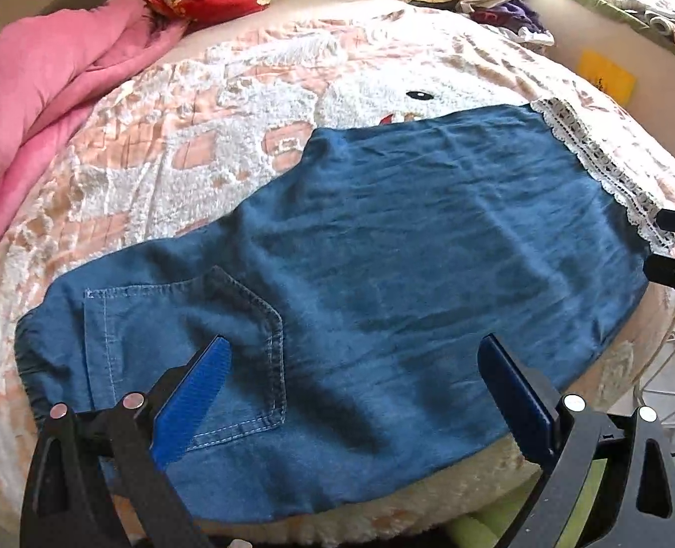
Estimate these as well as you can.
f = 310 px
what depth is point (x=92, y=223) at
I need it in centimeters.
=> Somewhere near 22.4 centimeters.
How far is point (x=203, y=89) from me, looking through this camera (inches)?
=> Approximately 13.0 inches.
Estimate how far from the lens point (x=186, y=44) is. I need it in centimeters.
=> Point (x=186, y=44) sits about 58.9 centimeters away.
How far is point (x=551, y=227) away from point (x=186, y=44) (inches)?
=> Just about 36.2 inches.
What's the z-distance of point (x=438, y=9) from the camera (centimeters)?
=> Approximately 112.1 centimeters.
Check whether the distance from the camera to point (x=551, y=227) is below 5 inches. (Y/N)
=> N
